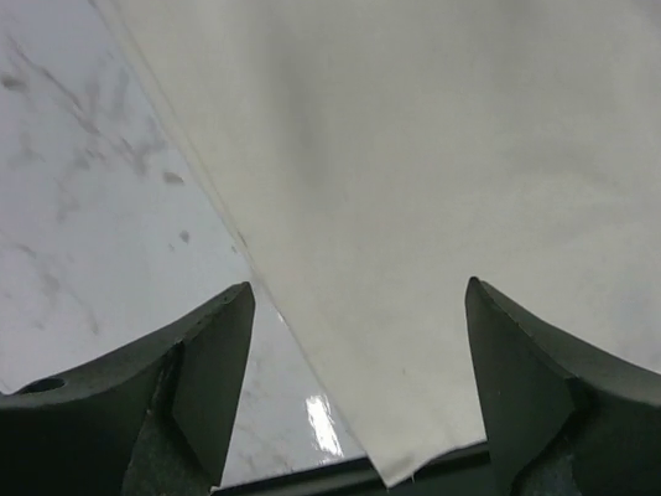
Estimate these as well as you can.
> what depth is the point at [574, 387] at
7.1 cm
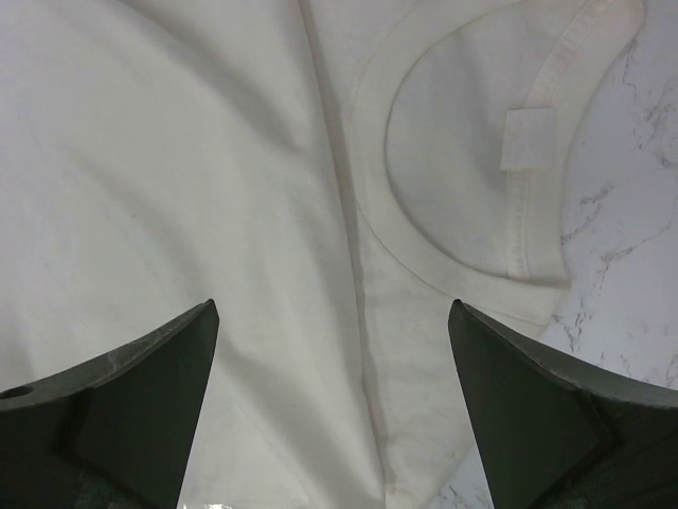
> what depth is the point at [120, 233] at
29.7 cm
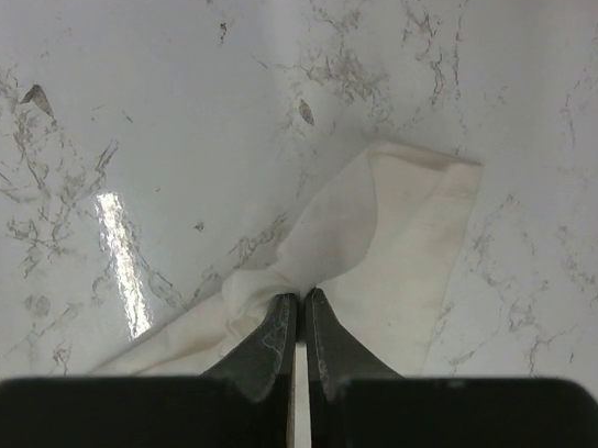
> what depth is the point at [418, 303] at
24.4 cm
